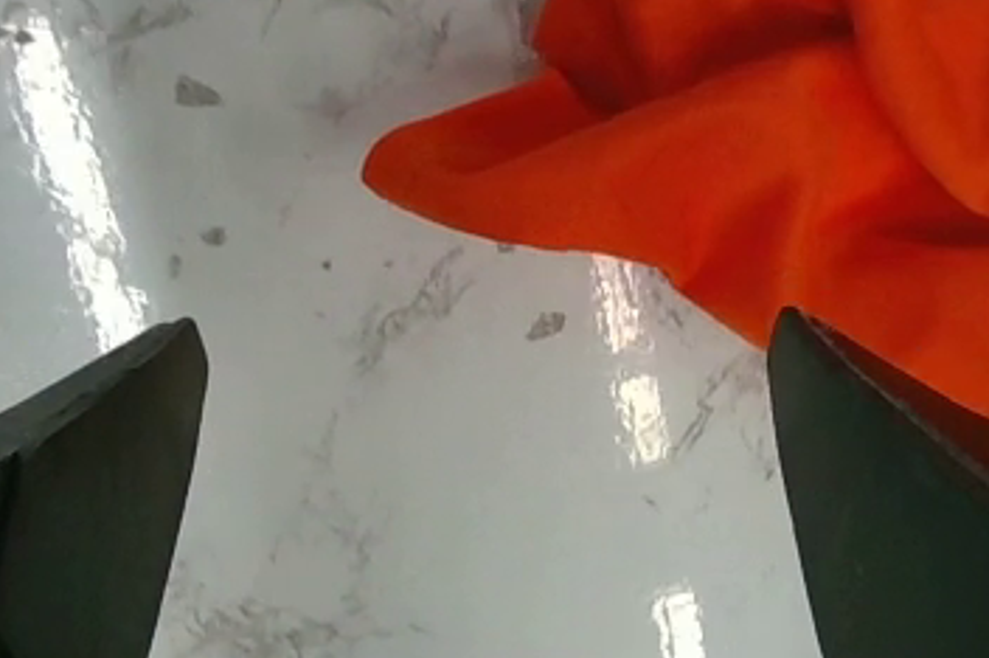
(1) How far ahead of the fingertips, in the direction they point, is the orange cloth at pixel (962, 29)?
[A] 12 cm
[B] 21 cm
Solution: A
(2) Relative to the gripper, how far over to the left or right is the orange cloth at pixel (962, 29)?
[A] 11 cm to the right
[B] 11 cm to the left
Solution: A
